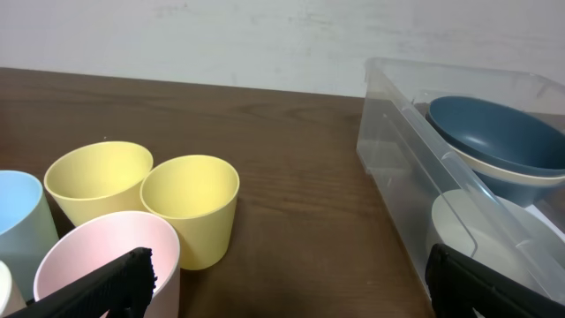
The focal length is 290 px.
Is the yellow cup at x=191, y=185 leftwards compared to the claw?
Yes

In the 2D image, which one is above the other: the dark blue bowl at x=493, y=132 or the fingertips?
The dark blue bowl at x=493, y=132

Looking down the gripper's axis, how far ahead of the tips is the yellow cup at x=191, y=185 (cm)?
16.4 centimetres

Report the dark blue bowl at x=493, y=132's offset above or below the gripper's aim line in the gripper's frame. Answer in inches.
2.8 inches down

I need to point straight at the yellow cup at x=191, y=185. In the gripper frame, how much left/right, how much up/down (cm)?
8.9 centimetres to the left, 7.1 centimetres down

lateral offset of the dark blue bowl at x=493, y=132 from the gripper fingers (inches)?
11.7 inches to the right

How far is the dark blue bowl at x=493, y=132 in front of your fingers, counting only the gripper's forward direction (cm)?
31.1 centimetres

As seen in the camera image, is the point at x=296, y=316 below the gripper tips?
Yes

